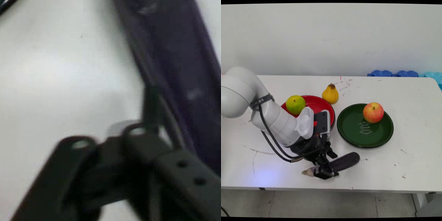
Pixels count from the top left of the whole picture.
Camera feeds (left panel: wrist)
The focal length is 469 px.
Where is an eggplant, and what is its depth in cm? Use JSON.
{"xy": [172, 51], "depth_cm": 23.5}
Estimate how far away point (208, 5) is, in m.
0.253
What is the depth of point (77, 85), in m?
0.240
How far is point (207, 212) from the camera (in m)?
0.097
